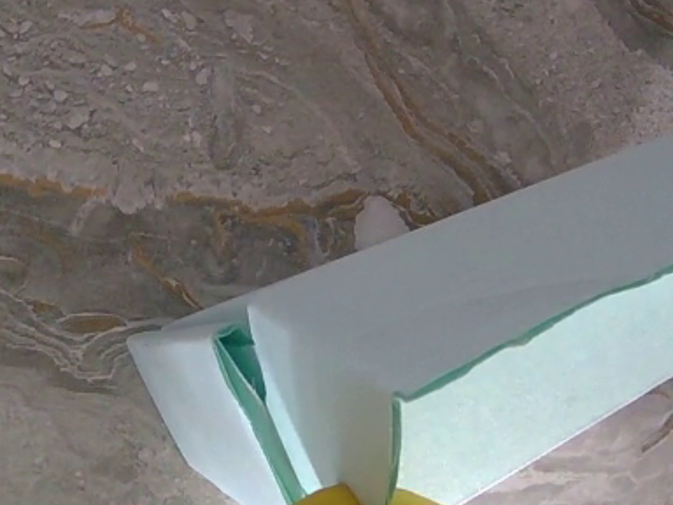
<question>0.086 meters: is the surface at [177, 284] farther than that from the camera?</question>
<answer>yes</answer>
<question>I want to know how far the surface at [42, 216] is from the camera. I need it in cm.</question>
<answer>18.5 centimeters, roughly.</answer>
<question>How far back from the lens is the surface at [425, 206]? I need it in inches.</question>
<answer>9.2 inches, roughly.</answer>
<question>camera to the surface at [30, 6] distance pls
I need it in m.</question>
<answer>0.188 meters from the camera.</answer>
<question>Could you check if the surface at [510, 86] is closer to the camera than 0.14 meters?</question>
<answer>no</answer>
